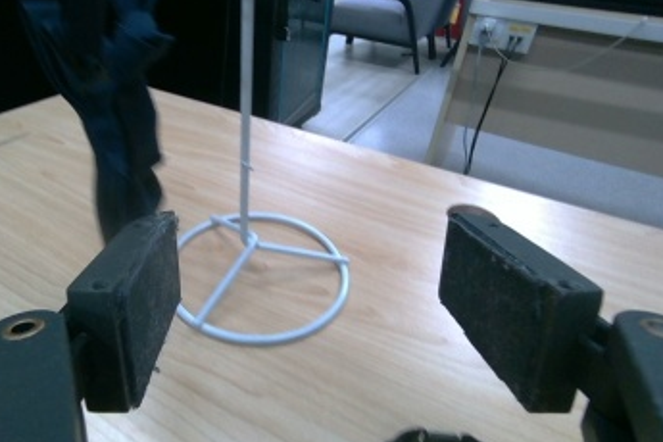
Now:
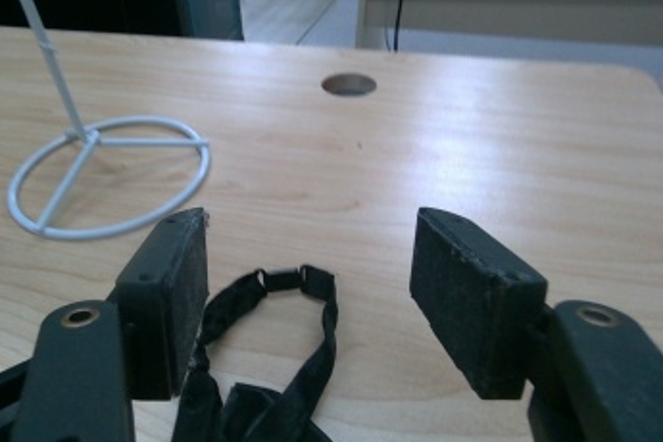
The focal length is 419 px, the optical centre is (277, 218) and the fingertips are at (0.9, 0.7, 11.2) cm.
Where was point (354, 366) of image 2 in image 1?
out of view
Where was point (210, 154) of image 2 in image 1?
[349, 273]
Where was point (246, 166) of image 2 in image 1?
[384, 294]
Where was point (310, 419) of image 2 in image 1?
out of view
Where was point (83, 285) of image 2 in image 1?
[238, 396]
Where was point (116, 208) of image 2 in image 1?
[262, 313]
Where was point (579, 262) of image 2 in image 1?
out of view
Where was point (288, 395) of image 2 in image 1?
out of view
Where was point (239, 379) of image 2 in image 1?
out of view
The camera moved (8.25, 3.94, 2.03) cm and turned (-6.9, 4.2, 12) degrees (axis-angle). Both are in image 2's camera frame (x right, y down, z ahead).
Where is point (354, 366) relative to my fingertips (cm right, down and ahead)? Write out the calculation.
In image 1: out of view, so can't triangulate
Estimated depth: about 18.1 cm
Right of the camera = (x - centre x) * depth / focal length = (354 - 277) * 18.1 / 419 = 3.3 cm
Down from the camera = (y - centre y) * depth / focal length = (366 - 218) * 18.1 / 419 = 6.4 cm
Offset = (right, down, depth) - fingertips = (3.3, 6.4, 18.1) - (0.9, 0.7, 11.2) = (2.4, 5.7, 6.9) cm
Would the fingertips close on that exact spot? no
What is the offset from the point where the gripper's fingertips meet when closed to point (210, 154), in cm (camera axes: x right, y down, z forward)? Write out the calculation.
In image 1: (349, 273)
Lens distortion: small
Without the rotation = (349, 273) rotated by (6.9, -4.2, -12) degrees = (322, 210)
Shift in x = 322 - 210 = 112 px
Pixels from centre = 322 - 277 = 45 px
Depth = (focal length * move right - pixels from centre * move ahead) / shift = (419 * 8.25 - 45 * 2.03) / 112 = (3456.75 - 91.35) / 112 = 3365.4 / 112 = 30.0 cm
Right of the camera = (x - centre x) * depth / focal length = (210 - 277) * 30.0 / 419 = -4.8 cm
Down from the camera = (y - centre y) * depth / focal length = (154 - 218) * 30.0 / 419 = -4.6 cm
Offset = (right, down, depth) - fingertips = (-4.8, -4.6, 30.0) - (0.9, 0.7, 11.2) = (-5.7, -5.3, 18.8) cm
Would the fingertips close on that exact spot? no
